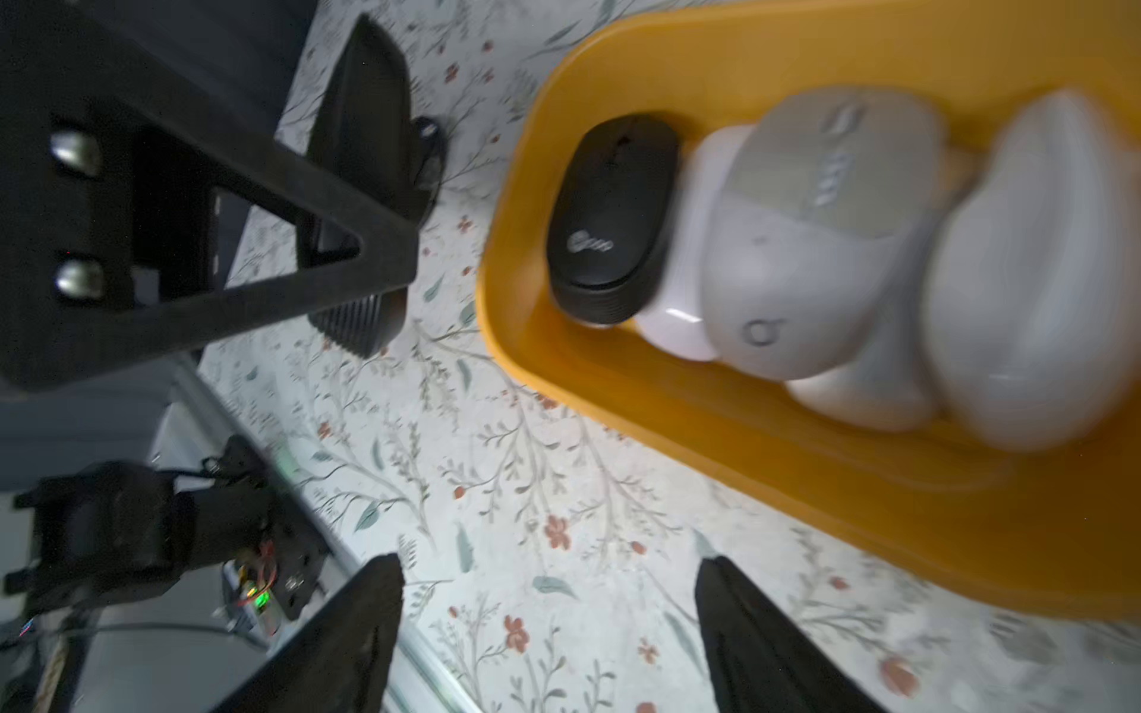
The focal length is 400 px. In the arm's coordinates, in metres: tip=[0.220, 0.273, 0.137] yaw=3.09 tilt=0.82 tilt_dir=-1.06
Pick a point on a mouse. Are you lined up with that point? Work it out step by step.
Mouse: at (608, 246)
Where the gripper would land if lowered vertically: (681, 504)
Offset right in the image ~ -0.012 m
Offset up in the image ~ 0.112 m
Image right, in the arm's axes = (cos(yaw), sin(yaw)) = (cos(3.09), sin(3.09)) = (-0.999, 0.052)
Image up, in the arm's axes = (-sin(yaw), cos(yaw)) = (-0.052, -0.999)
Move = offset right * image right + offset up * image up = -0.012 * (-0.999, 0.052) + 0.112 * (-0.052, -0.999) = (0.006, -0.113) m
Target = tip + move = (0.220, 0.273) + (0.006, -0.113) = (0.226, 0.160) m
Distance to move = sqrt(0.006**2 + (-0.113)**2) = 0.113 m
Lined up (within 0.02 m)? 0.113 >= 0.02, so no
